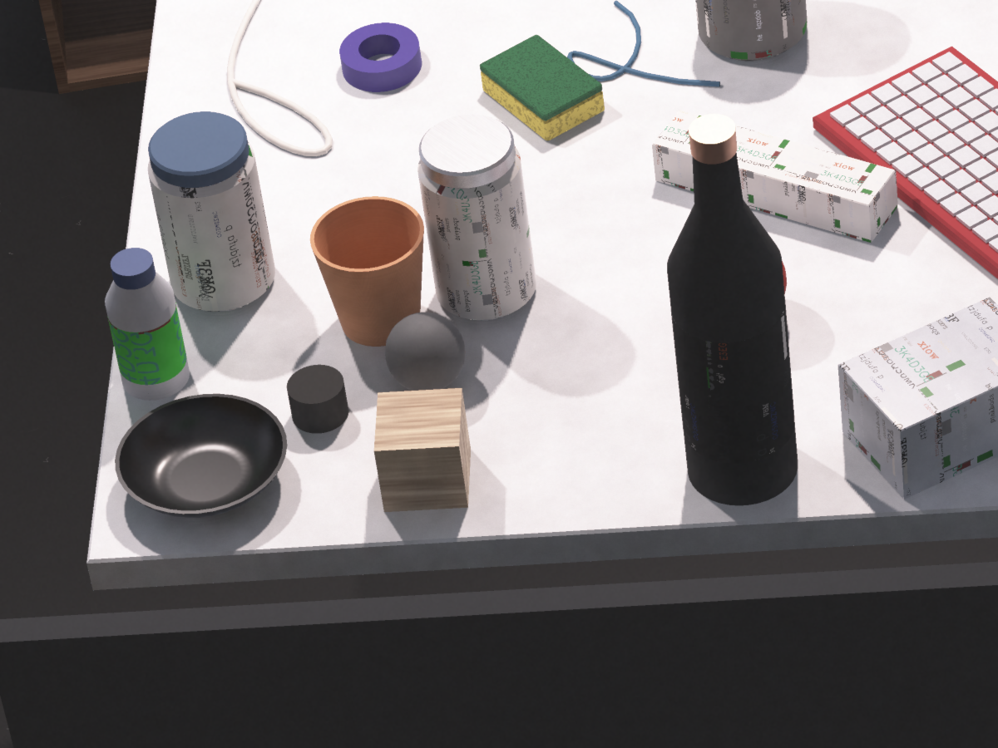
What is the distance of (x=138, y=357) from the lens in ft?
10.299

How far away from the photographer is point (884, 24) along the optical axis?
133.70 inches

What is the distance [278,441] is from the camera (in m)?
3.090

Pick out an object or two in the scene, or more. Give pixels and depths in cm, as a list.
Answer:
- box (926, 400): 299.0 cm
- cap (318, 399): 310.6 cm

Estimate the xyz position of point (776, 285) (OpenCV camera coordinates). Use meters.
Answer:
(0.182, -0.058, 2.918)

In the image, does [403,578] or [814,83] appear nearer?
[814,83]

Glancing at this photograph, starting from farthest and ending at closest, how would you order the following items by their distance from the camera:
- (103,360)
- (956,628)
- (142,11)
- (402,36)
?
(142,11), (103,360), (402,36), (956,628)

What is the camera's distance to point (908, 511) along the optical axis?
300.6cm

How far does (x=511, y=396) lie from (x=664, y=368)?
110 millimetres

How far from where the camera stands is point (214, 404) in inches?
122.99

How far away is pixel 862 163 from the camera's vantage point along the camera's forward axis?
3.222m

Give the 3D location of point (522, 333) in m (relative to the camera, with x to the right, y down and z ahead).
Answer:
(0.017, -0.029, 3.178)

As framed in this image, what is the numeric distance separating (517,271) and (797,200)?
0.216 meters

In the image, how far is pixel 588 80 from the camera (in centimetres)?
334.1

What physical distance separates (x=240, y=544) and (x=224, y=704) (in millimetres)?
282

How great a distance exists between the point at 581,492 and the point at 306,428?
0.684 feet

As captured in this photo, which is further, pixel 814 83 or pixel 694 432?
pixel 814 83

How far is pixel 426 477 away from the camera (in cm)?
303.4
